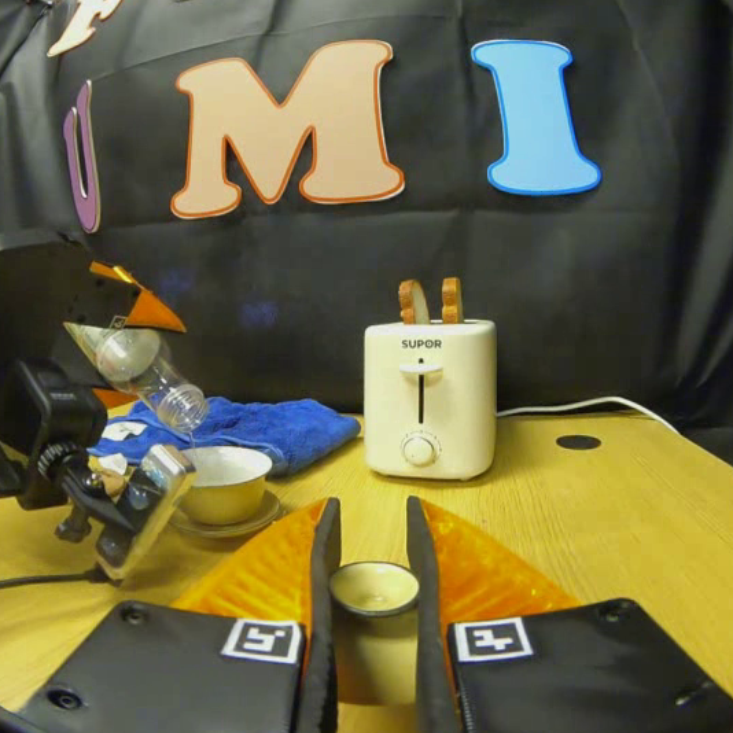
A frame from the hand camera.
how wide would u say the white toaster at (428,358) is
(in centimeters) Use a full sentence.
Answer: Edge to edge, the white toaster at (428,358) spans 12.8 centimeters.
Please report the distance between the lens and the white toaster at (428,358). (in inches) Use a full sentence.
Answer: The range from the camera to the white toaster at (428,358) is 15.6 inches.
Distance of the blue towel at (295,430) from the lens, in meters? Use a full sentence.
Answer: The blue towel at (295,430) has a depth from the camera of 0.462 meters.
